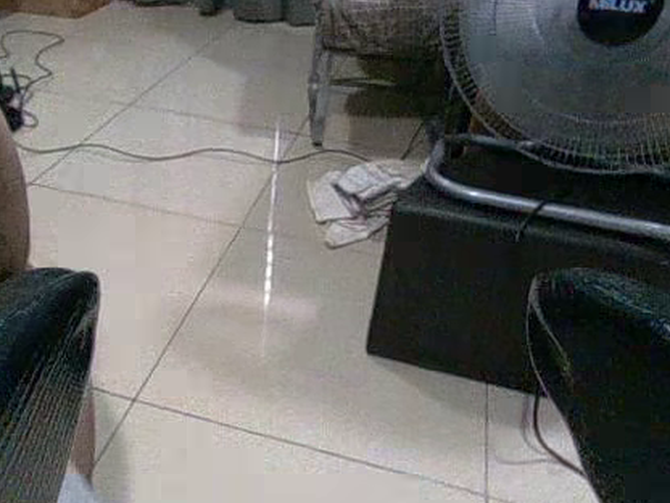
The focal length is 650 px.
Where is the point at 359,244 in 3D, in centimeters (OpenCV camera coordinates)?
(4.9, -1.5, 138.9)

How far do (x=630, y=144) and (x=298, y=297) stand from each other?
23.58 inches

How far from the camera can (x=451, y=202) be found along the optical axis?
0.97 m

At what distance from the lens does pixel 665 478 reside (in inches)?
3.11

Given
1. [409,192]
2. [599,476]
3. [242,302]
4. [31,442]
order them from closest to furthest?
1. [31,442]
2. [599,476]
3. [409,192]
4. [242,302]

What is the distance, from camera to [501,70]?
36.96 inches

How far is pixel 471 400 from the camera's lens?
42.12 inches

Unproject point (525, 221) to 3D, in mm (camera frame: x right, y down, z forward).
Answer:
(262, -42, 944)

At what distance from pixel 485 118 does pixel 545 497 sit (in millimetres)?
545

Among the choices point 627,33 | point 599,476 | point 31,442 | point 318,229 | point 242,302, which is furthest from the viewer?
point 318,229

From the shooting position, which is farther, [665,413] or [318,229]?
[318,229]

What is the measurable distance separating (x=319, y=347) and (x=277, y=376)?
0.325 ft

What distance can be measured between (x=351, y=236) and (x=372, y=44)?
1.639 ft

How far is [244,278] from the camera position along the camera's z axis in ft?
4.12

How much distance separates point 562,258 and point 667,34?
1.016 feet

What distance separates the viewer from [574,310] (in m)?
0.09

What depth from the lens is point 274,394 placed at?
3.392ft

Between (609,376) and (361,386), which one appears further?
(361,386)

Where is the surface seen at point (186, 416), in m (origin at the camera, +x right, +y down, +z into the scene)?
(-0.226, 0.250, 0.980)

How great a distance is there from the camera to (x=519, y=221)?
3.113ft

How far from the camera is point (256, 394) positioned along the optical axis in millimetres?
1030

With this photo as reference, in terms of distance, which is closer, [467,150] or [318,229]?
[467,150]

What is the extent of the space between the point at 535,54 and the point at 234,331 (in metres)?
0.64
